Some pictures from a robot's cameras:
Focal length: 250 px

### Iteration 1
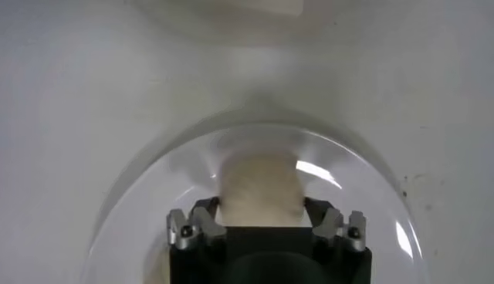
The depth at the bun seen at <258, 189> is 24.1 centimeters.
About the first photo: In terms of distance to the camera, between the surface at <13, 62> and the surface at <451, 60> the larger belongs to the surface at <451, 60>.
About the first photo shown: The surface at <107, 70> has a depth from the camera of 24.2 centimeters.

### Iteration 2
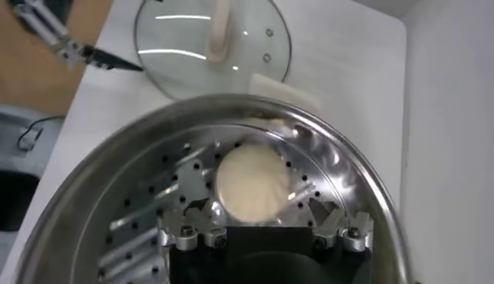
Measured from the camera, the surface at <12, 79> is 105.6 centimeters away.
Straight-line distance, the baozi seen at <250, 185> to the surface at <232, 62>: 28.6 centimeters.
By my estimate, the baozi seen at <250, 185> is 23.6 centimeters from the camera.

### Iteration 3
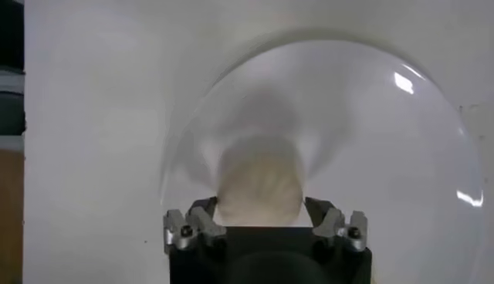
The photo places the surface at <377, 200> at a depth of 26.1 centimeters.

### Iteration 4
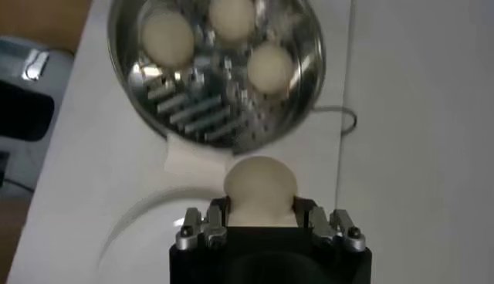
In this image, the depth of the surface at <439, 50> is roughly 73.6 centimeters.
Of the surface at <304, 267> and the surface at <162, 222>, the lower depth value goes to the surface at <304, 267>.

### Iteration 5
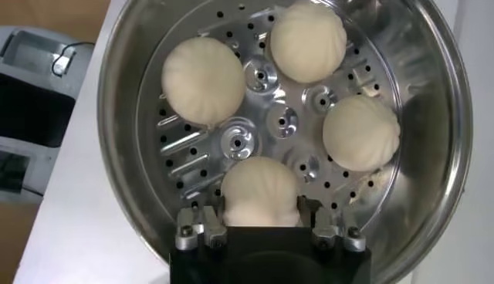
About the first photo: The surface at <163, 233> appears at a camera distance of 22.7 centimeters.
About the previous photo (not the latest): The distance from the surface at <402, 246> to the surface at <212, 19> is 65.8 centimeters.
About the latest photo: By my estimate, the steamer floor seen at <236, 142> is 25.1 centimeters from the camera.
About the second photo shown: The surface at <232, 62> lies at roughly 45.3 centimeters from the camera.
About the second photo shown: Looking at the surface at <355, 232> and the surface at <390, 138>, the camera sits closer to the surface at <355, 232>.
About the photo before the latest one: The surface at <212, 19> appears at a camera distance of 39.5 centimeters.
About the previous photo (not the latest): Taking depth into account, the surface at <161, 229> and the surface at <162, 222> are 1.5 centimeters apart.
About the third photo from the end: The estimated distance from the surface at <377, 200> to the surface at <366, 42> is 16.5 centimeters.
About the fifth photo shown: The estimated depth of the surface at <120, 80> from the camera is 18.1 centimeters.
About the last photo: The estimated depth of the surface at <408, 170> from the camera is 24.0 centimeters.
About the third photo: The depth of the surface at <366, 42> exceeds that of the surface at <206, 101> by 3.8 centimeters.
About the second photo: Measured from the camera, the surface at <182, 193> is 25.9 centimeters away.
